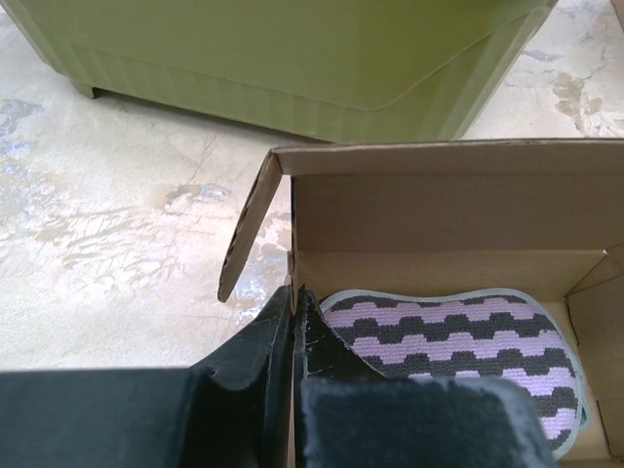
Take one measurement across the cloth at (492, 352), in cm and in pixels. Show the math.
Physical span: about 12.6 cm
Edges: (362, 290), (583, 396)
Apparent span = sqrt((583 - 362)^2 + (396 - 290)^2) = 245 px
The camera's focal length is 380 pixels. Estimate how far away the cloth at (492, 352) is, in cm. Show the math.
Depth = focal length * physical span / apparent span = 380 * 12.6 / 245 = 19.5 cm
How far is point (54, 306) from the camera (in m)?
0.222
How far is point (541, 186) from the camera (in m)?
0.152
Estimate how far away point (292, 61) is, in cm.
21.0
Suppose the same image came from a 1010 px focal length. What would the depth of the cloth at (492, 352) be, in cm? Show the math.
Depth = focal length * physical span / apparent span = 1010 * 12.6 / 245 = 51.9 cm
